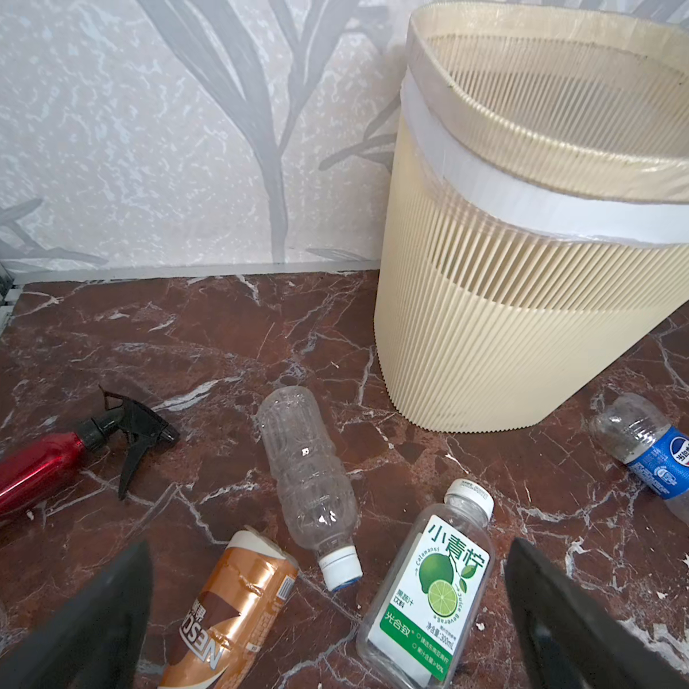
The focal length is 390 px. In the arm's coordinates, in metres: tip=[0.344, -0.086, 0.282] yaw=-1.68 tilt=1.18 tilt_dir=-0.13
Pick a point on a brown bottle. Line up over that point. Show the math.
Brown bottle: pixel (233, 615)
Where the gripper would land: (303, 660)
Offset right in the image ≈ -0.050 m
Offset up in the image ≈ 0.020 m
Image right, in the arm's axes = (cos(yaw), sin(yaw)) = (cos(-1.68), sin(-1.68)) = (-0.109, -0.994)
Image up, in the arm's axes = (-sin(yaw), cos(yaw)) = (0.994, -0.109)
Move = offset right * image right + offset up * image up = -0.050 * (-0.109, -0.994) + 0.020 * (0.994, -0.109) = (0.025, 0.048) m
Goal = tip + move = (0.344, -0.086) + (0.025, 0.048) = (0.369, -0.038) m
Distance to move = sqrt(0.025^2 + 0.048^2) = 0.054 m
Lined up before moving (within 0.02 m)? 0.054 >= 0.02, so no
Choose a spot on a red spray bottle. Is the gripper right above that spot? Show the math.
Red spray bottle: pixel (18, 483)
Where the gripper would land: (303, 660)
Offset right in the image ≈ -0.245 m
Offset up in the image ≈ 0.110 m
Image right, in the arm's axes = (cos(yaw), sin(yaw)) = (cos(-1.68), sin(-1.68)) = (-0.109, -0.994)
Image up, in the arm's axes = (-sin(yaw), cos(yaw)) = (0.994, -0.109)
Move = offset right * image right + offset up * image up = -0.245 * (-0.109, -0.994) + 0.110 * (0.994, -0.109) = (0.136, 0.232) m
Goal = tip + move = (0.344, -0.086) + (0.136, 0.232) = (0.480, 0.146) m
Distance to move = sqrt(0.136^2 + 0.232^2) = 0.269 m
Lined up (within 0.02 m)? 0.269 >= 0.02, so no
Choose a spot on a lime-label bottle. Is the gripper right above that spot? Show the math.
Lime-label bottle: pixel (430, 590)
Where the gripper would land: (303, 660)
Offset right in the image ≈ 0.095 m
Offset up in the image ≈ 0.038 m
Image right, in the arm's axes = (cos(yaw), sin(yaw)) = (cos(-1.68), sin(-1.68)) = (-0.109, -0.994)
Image up, in the arm's axes = (-sin(yaw), cos(yaw)) = (0.994, -0.109)
Move = offset right * image right + offset up * image up = 0.095 * (-0.109, -0.994) + 0.038 * (0.994, -0.109) = (0.027, -0.099) m
Goal = tip + move = (0.344, -0.086) + (0.027, -0.099) = (0.371, -0.185) m
Distance to move = sqrt(0.027^2 + (-0.099)^2) = 0.103 m
Lined up (within 0.02 m)? 0.103 >= 0.02, so no
